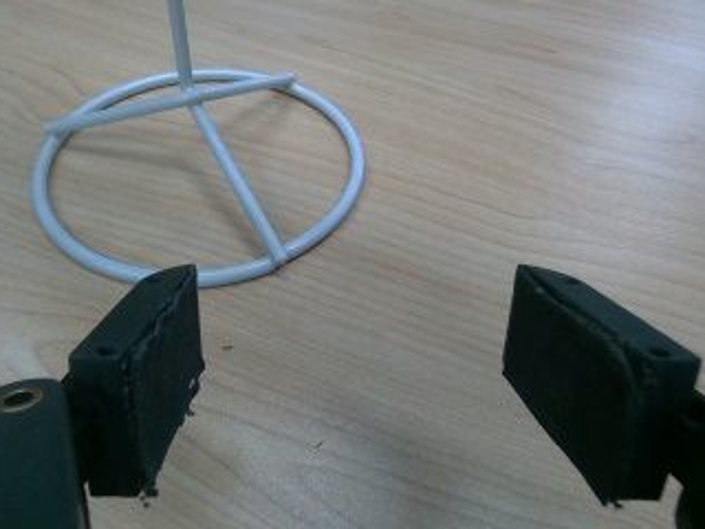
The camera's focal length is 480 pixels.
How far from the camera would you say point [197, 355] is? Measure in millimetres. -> It's 95 millimetres away.
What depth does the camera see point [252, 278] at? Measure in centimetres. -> It's about 16.4 centimetres away.
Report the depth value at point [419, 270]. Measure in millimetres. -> Approximately 176 millimetres.
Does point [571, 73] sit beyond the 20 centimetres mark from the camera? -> yep
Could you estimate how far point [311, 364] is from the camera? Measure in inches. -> Roughly 5.8 inches from the viewpoint.
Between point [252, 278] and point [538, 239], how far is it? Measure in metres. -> Estimated: 0.111 metres.
